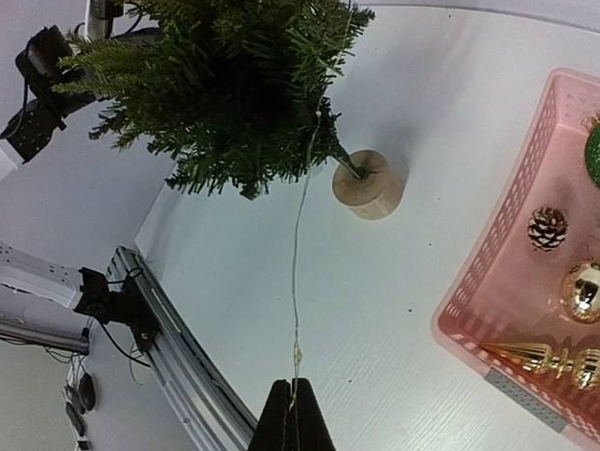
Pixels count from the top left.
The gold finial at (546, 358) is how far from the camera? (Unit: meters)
0.222
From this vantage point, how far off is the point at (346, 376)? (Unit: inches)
13.9
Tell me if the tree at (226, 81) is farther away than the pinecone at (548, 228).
no
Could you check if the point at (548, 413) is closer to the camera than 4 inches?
no
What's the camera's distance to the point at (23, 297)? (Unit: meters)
0.603
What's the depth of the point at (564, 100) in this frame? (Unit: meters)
0.255
